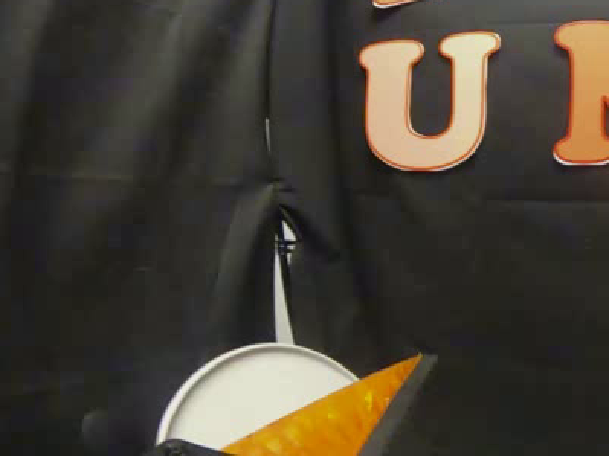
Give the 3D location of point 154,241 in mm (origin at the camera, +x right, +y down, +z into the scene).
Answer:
(-352, 45, 1111)

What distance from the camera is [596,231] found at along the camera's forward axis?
2.860 feet

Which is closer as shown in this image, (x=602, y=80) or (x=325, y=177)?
(x=602, y=80)

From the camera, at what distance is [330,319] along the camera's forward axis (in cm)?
141.8

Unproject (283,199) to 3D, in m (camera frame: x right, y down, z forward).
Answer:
(-0.060, -0.086, 1.381)

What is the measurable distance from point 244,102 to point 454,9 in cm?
59.6

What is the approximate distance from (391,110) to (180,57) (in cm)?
54.3

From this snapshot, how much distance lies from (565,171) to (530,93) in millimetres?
208

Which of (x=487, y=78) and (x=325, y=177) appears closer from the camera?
(x=487, y=78)

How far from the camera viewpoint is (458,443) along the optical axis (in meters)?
1.18

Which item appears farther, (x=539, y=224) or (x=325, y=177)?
(x=325, y=177)

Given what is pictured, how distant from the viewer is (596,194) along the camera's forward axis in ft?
2.83

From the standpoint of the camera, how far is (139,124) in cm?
105.2

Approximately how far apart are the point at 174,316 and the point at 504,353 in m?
0.77

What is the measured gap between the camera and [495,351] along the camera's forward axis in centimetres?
106.4

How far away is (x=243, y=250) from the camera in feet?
4.34

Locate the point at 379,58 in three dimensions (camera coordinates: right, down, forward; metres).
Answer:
(0.163, -0.473, 1.171)

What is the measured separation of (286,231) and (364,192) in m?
0.28

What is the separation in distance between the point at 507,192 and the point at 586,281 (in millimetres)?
276

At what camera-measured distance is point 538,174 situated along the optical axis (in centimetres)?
93.9

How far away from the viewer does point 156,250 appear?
1114 mm
